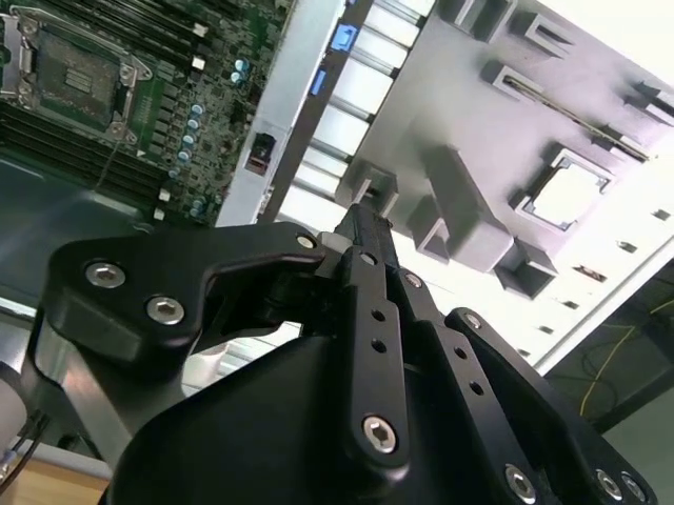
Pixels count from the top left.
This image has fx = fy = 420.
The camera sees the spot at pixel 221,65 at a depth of 310 mm.
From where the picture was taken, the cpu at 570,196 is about 352 mm away.
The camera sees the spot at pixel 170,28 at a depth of 297 mm.
